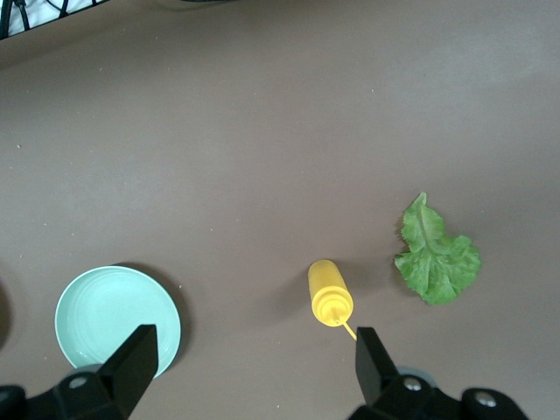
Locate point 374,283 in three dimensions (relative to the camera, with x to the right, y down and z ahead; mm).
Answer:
(144, 113, 526)

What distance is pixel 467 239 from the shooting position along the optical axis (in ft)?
1.630

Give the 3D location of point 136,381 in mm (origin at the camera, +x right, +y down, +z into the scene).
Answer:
(-55, 65, 128)

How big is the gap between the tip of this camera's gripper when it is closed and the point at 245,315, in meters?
0.392

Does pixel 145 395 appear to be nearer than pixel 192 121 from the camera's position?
No

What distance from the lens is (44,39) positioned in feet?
1.640

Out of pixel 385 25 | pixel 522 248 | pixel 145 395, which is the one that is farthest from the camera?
pixel 145 395

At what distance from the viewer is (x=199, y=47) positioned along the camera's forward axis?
49.3cm

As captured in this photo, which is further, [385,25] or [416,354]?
[416,354]

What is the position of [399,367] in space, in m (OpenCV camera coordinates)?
(0.189, 0.252, 0.541)

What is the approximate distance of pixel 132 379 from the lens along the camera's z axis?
12.5 centimetres

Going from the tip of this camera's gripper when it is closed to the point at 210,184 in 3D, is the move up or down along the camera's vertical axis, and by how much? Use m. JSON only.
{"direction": "up", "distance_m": 0.101}

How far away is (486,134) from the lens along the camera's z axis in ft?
1.620

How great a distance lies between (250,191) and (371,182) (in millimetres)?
182

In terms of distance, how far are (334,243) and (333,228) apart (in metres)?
0.023

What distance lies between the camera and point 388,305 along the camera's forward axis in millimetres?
530

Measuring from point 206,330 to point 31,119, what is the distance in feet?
1.394

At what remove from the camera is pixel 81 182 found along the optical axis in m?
0.523

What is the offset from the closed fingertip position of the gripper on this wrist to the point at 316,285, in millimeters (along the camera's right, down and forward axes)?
(53, 33, 258)

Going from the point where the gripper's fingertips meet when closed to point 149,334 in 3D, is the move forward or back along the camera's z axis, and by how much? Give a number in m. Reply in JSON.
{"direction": "back", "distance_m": 0.023}

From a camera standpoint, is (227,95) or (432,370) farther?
(432,370)

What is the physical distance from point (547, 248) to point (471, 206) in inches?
5.36

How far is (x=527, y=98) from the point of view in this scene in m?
0.486

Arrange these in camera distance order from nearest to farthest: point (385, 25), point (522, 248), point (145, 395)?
point (385, 25) < point (522, 248) < point (145, 395)

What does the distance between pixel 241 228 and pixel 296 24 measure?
0.309m

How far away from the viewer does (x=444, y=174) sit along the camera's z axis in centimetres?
50.3

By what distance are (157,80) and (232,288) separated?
336mm
